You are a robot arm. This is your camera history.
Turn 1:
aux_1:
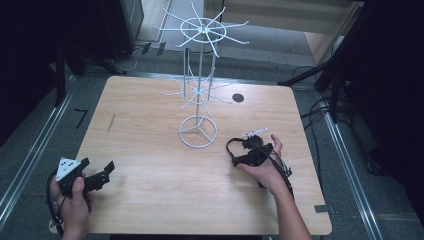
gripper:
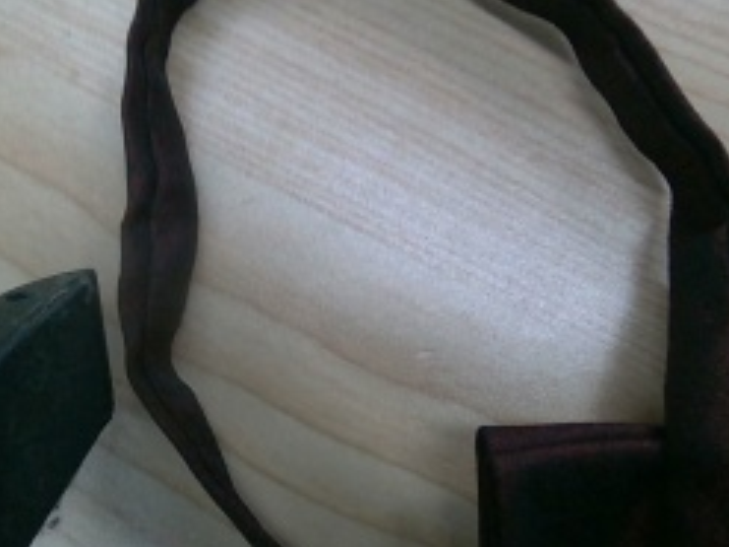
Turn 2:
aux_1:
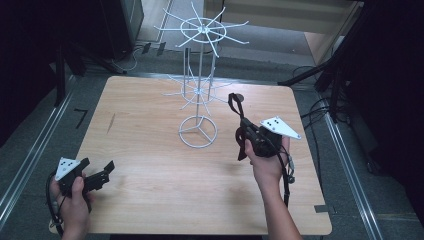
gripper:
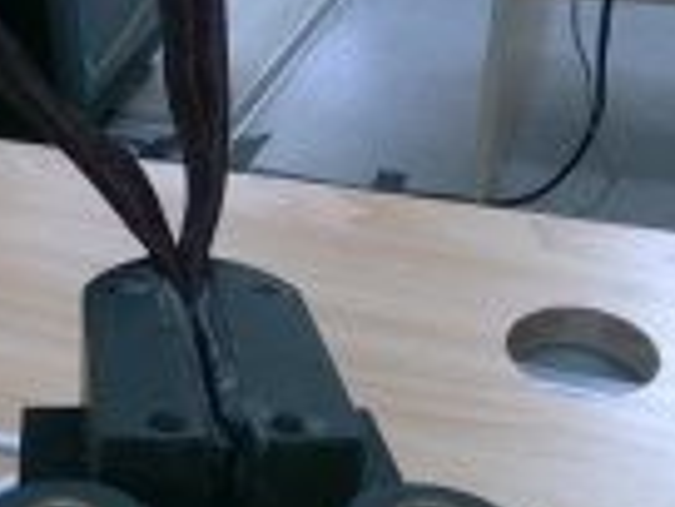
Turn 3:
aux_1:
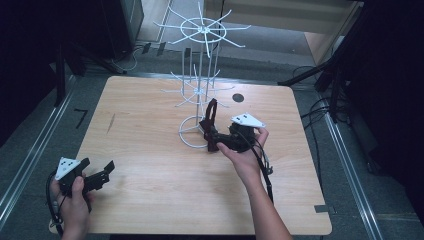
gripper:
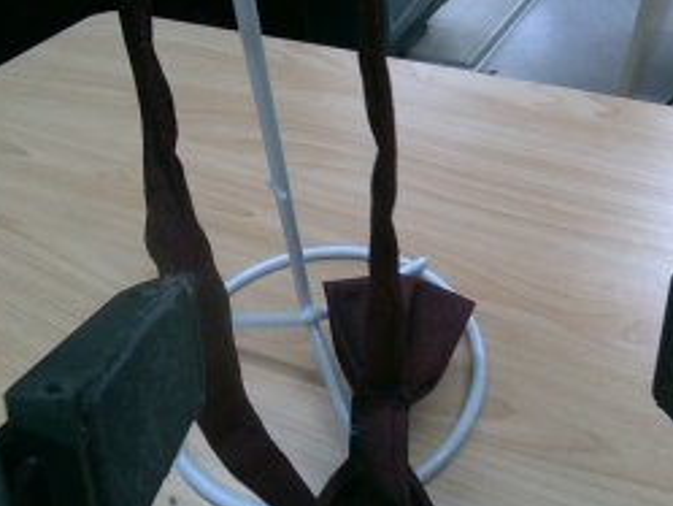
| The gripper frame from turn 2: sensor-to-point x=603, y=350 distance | 39 cm |
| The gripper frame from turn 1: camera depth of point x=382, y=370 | 10 cm |
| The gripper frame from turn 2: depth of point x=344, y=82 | 186 cm |
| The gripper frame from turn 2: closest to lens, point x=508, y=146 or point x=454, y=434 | point x=454, y=434 |
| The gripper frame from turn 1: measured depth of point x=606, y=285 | 10 cm |
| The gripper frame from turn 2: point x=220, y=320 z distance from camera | 10 cm |
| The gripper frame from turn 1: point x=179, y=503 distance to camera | 10 cm |
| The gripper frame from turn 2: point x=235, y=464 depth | 8 cm |
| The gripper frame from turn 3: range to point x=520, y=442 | 21 cm |
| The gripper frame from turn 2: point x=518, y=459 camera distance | 35 cm |
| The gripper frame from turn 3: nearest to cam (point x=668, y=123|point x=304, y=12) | point x=668, y=123 |
